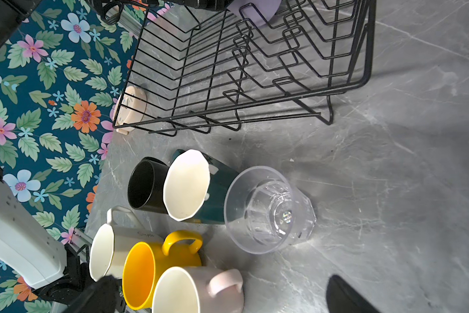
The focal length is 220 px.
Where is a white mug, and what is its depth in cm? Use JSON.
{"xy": [198, 299], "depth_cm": 22.9}
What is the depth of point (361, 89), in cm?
27.9
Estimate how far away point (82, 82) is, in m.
0.769
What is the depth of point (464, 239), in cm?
19.1
